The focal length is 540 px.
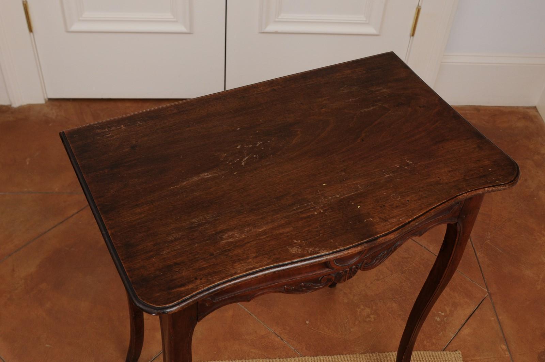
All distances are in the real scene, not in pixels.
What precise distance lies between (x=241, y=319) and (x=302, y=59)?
1245 mm

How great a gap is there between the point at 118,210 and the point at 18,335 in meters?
0.87

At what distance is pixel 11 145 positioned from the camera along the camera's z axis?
2260 mm

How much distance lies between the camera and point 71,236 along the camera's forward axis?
1.93 metres

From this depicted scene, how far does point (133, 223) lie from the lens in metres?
1.01

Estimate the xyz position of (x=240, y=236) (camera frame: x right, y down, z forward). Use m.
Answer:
(-0.06, 0.10, 0.99)

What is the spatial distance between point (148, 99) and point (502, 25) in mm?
1638

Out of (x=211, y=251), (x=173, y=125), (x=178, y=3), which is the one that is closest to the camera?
(x=211, y=251)

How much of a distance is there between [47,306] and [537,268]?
66.0 inches

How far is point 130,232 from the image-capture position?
0.99 m

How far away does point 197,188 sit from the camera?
109 centimetres

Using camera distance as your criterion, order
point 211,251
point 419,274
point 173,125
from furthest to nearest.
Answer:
1. point 419,274
2. point 173,125
3. point 211,251

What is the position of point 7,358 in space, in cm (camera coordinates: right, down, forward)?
(-77, 52, 158)

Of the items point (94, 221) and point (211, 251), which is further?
point (94, 221)

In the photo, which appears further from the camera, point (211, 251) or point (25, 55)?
point (25, 55)

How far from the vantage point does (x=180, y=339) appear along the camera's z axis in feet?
3.23

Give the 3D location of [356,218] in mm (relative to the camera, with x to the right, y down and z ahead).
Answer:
(160, 71, 1038)

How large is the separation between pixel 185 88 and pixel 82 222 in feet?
2.76

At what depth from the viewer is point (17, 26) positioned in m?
2.25

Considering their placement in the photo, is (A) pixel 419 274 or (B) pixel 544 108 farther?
(B) pixel 544 108

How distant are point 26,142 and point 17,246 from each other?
0.57 meters

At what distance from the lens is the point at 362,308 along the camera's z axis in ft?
5.85

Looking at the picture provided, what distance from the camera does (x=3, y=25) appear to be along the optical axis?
7.32 ft
